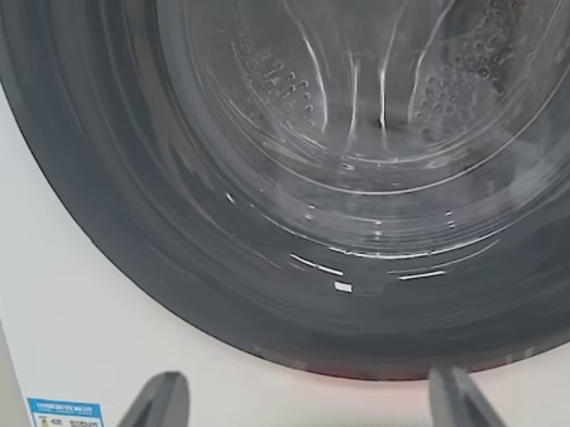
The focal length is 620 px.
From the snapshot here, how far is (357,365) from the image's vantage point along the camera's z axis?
41.1 cm

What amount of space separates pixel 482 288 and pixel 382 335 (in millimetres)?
71

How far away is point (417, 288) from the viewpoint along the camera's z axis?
40.1cm

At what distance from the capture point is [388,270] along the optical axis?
0.40 metres

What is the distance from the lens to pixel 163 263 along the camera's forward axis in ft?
1.27

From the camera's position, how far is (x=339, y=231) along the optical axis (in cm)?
40.6

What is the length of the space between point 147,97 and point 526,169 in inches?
9.17

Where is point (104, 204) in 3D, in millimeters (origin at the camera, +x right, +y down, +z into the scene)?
(-105, -5, 364)

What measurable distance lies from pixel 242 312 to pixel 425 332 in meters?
0.12

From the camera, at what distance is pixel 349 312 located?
40.6 centimetres

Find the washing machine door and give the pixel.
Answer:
(416, 76)

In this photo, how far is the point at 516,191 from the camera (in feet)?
1.28

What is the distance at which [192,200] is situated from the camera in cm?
38.2

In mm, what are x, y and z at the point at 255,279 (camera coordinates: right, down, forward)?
(-18, 44, 402)
